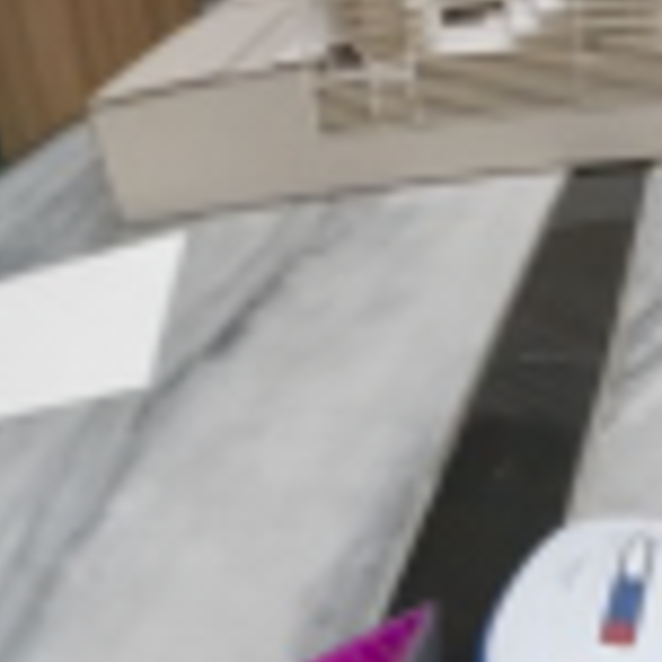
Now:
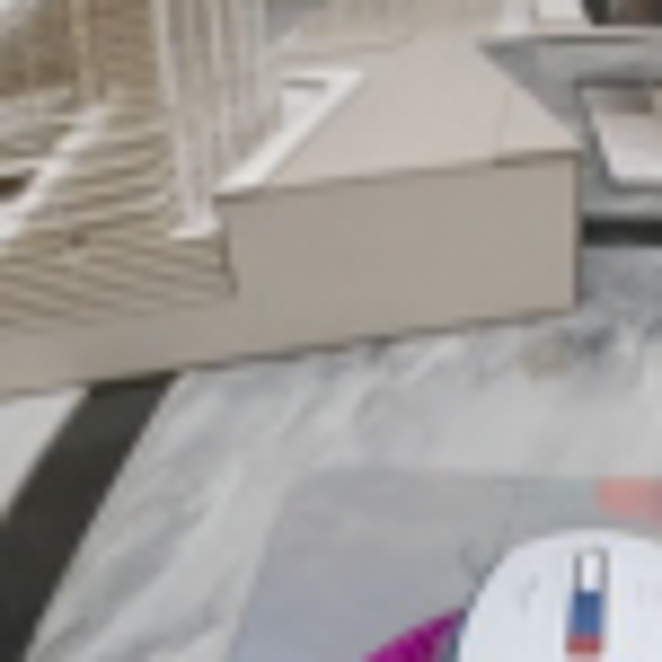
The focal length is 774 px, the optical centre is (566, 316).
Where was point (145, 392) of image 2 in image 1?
[626, 174]
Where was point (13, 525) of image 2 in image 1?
[551, 250]
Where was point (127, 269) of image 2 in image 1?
[632, 70]
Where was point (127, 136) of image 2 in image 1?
out of view
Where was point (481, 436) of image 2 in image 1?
out of view
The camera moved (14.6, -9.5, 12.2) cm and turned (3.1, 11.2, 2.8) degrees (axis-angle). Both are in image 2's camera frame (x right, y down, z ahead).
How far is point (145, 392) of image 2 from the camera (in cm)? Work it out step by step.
Match in image 1: (626, 174)
Lens distortion: too large to triangulate
Depth ≈ 32.8 cm
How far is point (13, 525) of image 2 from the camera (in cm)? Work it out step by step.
Match in image 1: (551, 250)
Lens distortion: too large to triangulate
Depth ≈ 24.7 cm
